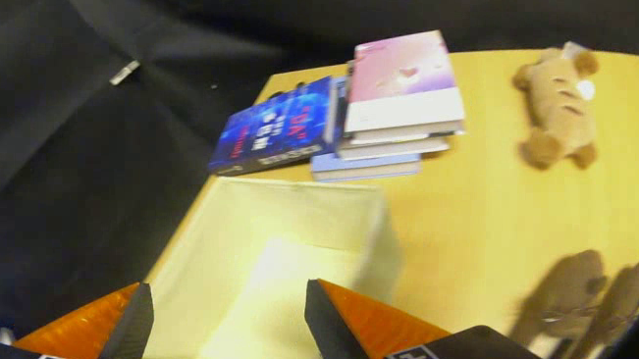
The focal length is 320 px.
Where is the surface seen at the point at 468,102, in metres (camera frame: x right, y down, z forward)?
(0.264, -0.139, 0.497)

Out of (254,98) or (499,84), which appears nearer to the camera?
(499,84)

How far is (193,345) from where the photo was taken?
34.5 centimetres

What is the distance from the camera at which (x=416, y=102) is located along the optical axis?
40.7 centimetres

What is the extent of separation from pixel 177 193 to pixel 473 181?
32.98 inches

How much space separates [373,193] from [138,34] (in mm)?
908

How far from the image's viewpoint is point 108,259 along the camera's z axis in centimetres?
75.8

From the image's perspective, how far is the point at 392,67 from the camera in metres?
0.479

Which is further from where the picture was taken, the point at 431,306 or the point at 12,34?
the point at 12,34

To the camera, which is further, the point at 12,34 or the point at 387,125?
the point at 12,34

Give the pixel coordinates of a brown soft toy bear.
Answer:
(558, 106)

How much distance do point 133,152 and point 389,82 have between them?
29.54 inches

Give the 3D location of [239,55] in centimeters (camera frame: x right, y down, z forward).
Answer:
(-20.5, -38.9, 79.9)

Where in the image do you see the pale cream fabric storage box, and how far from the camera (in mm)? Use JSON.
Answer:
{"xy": [268, 282], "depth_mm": 401}

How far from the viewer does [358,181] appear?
1.563 ft

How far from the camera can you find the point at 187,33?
0.757 meters

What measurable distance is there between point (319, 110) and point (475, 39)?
0.414m

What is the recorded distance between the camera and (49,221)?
0.635 meters

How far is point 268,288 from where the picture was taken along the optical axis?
396 millimetres
